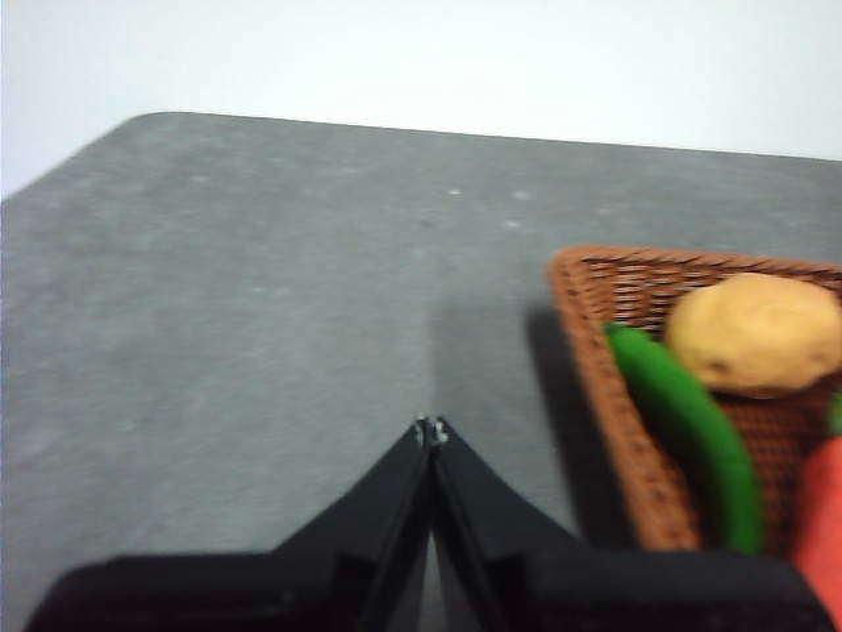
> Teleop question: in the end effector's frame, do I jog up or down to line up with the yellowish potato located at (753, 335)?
Down
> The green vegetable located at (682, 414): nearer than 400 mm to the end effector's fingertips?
Yes
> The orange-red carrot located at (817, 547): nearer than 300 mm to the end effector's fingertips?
Yes
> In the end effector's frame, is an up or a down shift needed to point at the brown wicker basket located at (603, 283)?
Down
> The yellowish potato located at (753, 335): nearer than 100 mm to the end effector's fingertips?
No
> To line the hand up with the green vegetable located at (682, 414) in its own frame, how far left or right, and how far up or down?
112 mm to the right and 63 mm down
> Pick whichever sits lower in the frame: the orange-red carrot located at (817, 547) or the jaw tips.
The orange-red carrot located at (817, 547)
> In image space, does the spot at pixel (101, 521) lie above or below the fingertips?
Below
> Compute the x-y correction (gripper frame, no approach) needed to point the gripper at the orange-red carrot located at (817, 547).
139 mm to the right and 81 mm down
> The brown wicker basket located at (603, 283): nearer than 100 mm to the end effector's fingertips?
No
